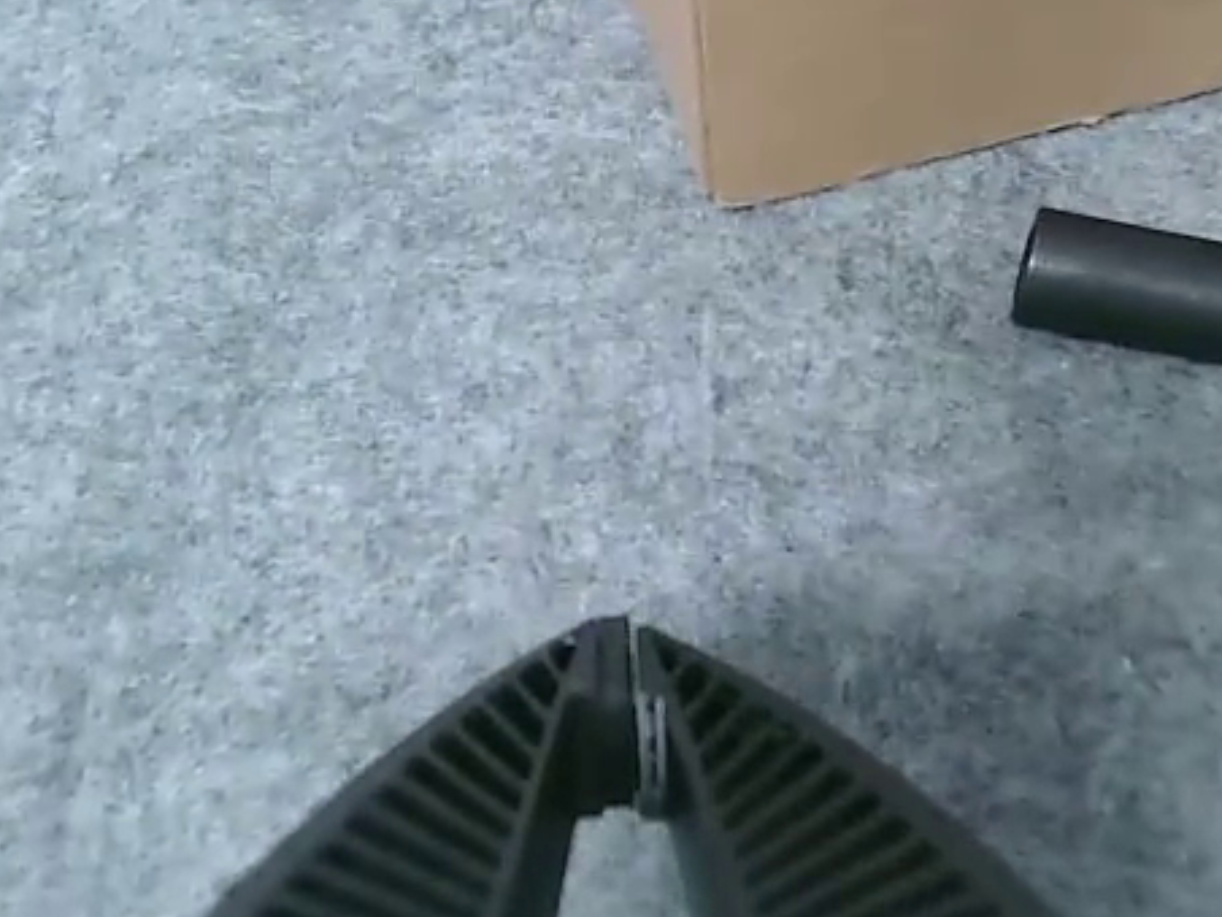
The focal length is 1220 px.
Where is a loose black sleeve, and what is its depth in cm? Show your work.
Position in the image: (1139, 285)
Edges: (1131, 347), (1155, 230)
Size in pixels = √((1155 − 1131)² + (347 − 230)²) = 119 px
Actual size ≈ 1.7 cm
Distance from the camera = focal length × actual size / size in pixels = 1220 × 1.7 / 119 = 17.4 cm
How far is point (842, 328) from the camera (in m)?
0.196
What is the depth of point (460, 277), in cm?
20.4
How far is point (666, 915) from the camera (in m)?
0.159
